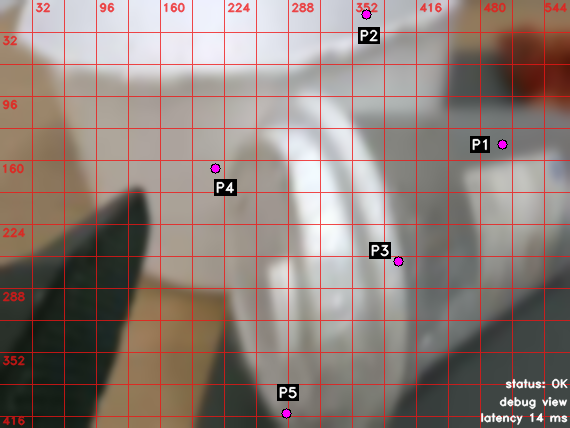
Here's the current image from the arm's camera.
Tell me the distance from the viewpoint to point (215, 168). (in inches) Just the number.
9.2
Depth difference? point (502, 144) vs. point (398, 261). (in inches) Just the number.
1.7
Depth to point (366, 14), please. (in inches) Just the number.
15.0
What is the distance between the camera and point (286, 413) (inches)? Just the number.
7.9
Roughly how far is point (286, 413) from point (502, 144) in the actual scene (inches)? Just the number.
4.3
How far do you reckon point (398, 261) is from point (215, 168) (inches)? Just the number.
3.5
